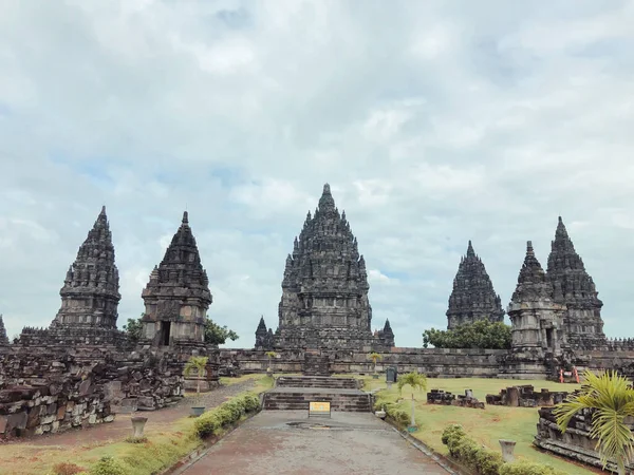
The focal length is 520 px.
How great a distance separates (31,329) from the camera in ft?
180

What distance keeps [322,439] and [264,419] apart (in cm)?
546

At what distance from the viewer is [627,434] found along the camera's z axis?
753 cm

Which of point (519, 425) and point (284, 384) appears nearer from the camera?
point (519, 425)

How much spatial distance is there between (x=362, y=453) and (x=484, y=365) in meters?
28.4

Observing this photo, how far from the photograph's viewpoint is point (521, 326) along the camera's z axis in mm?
39312

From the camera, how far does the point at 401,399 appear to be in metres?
21.8

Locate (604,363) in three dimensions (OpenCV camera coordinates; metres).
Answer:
(21.38, 9.38, 38.75)

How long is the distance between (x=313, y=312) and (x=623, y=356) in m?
30.6

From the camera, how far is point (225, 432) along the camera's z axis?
1619cm

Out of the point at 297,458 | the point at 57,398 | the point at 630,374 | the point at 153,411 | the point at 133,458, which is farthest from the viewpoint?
the point at 630,374

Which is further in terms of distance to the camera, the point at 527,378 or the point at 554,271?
the point at 554,271

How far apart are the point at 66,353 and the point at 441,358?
27.4 metres

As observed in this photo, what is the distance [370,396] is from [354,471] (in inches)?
548

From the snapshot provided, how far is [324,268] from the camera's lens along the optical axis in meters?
61.6

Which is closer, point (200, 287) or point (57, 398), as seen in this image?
point (57, 398)

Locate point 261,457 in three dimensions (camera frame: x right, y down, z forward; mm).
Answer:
(-1326, 5265, 12469)

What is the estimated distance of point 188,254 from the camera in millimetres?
38094

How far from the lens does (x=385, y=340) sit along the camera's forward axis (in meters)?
71.8

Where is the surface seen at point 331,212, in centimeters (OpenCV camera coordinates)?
(186, -324, 6812)

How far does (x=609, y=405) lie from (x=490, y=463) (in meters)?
3.21

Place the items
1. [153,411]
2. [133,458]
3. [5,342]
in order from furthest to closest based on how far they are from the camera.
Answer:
[5,342]
[153,411]
[133,458]

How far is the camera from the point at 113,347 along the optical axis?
139 ft
